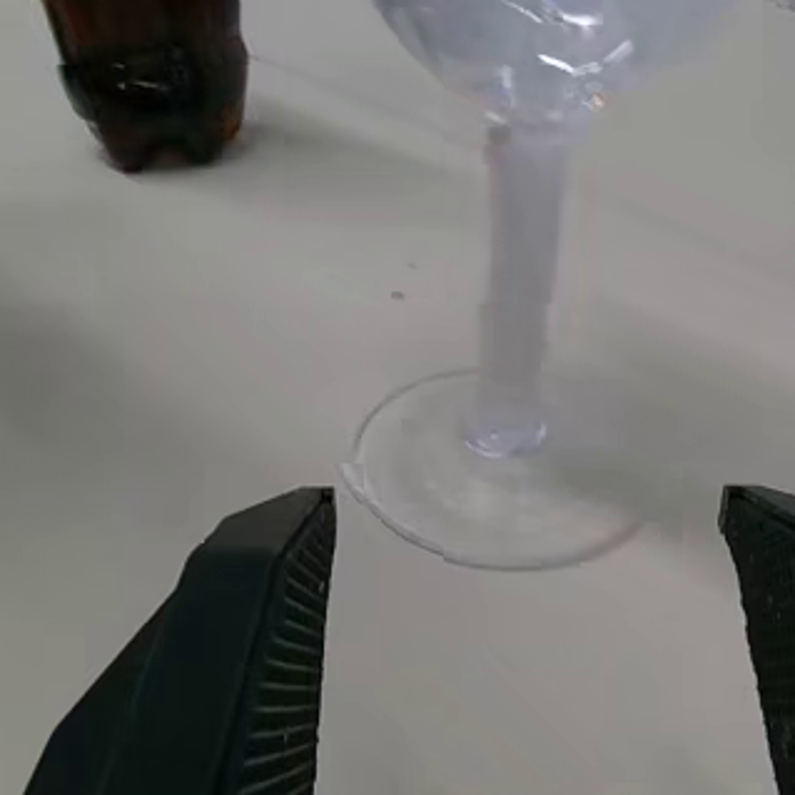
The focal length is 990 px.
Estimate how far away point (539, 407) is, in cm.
23.8
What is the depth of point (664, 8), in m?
0.160
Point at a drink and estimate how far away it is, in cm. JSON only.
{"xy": [140, 6], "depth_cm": 33.2}
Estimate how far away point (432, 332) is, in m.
0.283
